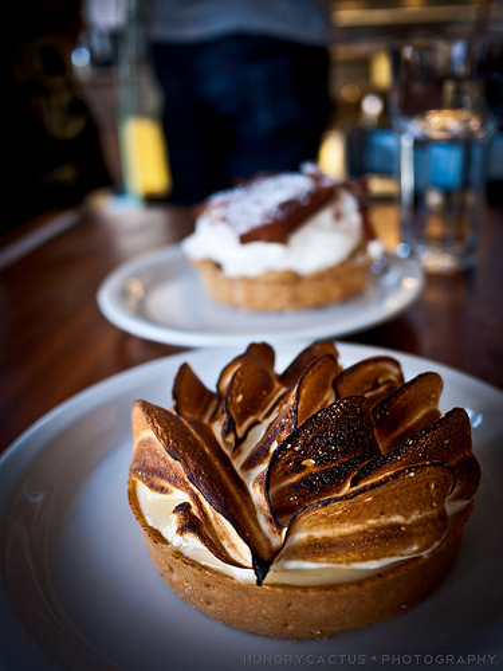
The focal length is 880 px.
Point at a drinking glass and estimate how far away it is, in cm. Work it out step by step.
Location: (441, 149)
Edge pixels: (439, 39), (441, 270)
Span in the image = sqrt((441 - 439)^2 + (270 - 39)^2) = 231 px
True span: about 12.7 cm
Depth = focal length * true span / span in the image = 880 * 12.7 / 231 = 48.4 cm
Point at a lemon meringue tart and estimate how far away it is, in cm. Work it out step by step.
Location: (303, 491)
Edge pixels: (129, 491), (478, 486)
Span in the image = sqrt((478 - 129)^2 + (491 - 486)^2) = 349 px
True span: about 10.6 cm
Depth = focal length * true span / span in the image = 880 * 10.6 / 349 = 26.7 cm
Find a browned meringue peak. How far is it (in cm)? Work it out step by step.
Location: (207, 475)
Edge pixels: (142, 401), (274, 554)
Span in the image = sqrt((274 - 142)^2 + (554 - 401)^2) = 202 px
True span: about 6.2 cm
Depth = focal length * true span / span in the image = 880 * 6.2 / 202 = 27.0 cm
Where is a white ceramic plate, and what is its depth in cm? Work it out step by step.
Location: (208, 322)
Edge pixels: (98, 303), (407, 306)
Span in the image = sqrt((407 - 98)^2 + (306 - 303)^2) = 309 px
True span: about 14.8 cm
Depth = focal length * true span / span in the image = 880 * 14.8 / 309 = 42.1 cm
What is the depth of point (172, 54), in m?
0.735
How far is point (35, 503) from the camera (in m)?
0.294
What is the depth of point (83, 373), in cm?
38.1
